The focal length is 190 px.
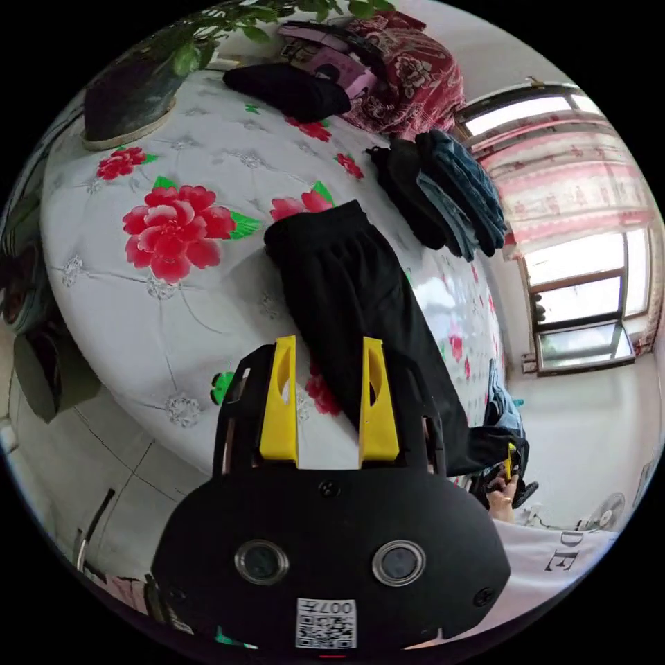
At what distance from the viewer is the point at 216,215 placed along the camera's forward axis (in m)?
0.20

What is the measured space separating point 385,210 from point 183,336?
0.54m

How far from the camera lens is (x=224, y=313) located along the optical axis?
198mm

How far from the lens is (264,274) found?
235mm

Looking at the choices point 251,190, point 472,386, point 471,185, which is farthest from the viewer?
point 472,386

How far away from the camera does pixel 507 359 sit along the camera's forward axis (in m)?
2.20

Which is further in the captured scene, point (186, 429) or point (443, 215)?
point (443, 215)

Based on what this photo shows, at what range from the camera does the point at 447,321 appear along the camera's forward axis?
0.63 metres

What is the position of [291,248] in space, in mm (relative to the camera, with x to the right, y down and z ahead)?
(-50, -108, 219)

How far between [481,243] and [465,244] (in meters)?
0.05

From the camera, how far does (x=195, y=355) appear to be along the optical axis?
173mm

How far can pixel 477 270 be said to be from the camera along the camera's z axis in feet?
4.14

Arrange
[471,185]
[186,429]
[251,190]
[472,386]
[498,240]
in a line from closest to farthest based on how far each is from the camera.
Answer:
[186,429] < [251,190] < [471,185] < [498,240] < [472,386]

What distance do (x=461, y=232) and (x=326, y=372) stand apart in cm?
57.9

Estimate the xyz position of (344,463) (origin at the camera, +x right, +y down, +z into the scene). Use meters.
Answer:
(0.018, 0.204, 0.281)

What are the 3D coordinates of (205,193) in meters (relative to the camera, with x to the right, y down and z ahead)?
(-0.173, -0.195, 0.185)

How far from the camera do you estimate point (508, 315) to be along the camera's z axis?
6.059 ft

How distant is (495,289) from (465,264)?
1.09m

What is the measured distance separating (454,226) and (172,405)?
0.72 m

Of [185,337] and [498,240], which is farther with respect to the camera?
[498,240]

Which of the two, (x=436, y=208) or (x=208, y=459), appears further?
(x=436, y=208)

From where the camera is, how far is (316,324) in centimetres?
23.5

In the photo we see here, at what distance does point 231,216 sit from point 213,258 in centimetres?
7.1
